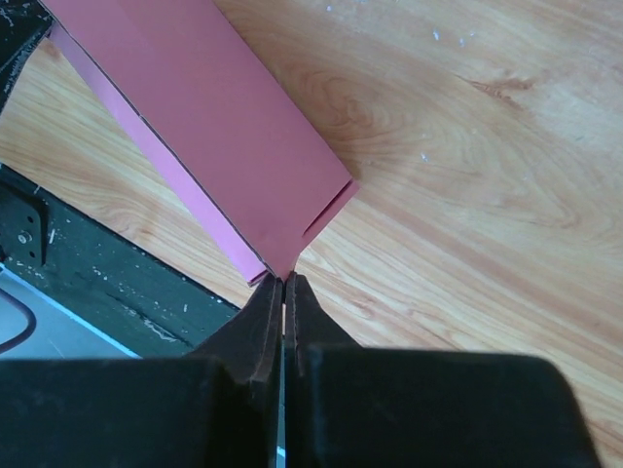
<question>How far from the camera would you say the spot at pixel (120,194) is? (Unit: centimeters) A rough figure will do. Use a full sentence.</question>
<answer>Measured from the camera, the spot at pixel (120,194) is 29 centimeters away.</answer>
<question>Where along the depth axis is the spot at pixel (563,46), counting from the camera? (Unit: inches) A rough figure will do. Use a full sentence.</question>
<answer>The z-distance from the camera to the spot at pixel (563,46) is 7 inches.</answer>
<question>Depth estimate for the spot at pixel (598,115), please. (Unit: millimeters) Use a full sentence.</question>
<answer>The estimated depth of the spot at pixel (598,115) from the camera is 175 millimeters.</answer>
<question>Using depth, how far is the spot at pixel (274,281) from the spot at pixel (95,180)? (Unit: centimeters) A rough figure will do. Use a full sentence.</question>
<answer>The segment joining the spot at pixel (274,281) and the spot at pixel (95,180) has a length of 22 centimeters.</answer>
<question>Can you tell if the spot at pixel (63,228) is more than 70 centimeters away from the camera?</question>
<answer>No.</answer>
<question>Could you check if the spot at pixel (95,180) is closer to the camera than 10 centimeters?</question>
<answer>No.</answer>
